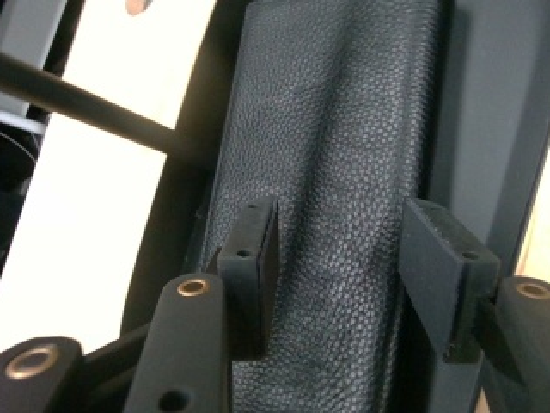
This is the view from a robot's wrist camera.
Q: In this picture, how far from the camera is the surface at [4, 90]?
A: The surface at [4, 90] sits about 124 millimetres away.
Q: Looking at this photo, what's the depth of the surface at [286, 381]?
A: Estimated at 142 millimetres.
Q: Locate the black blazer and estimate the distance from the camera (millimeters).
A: I don't see any black blazer in this image.
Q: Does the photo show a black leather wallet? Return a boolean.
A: true
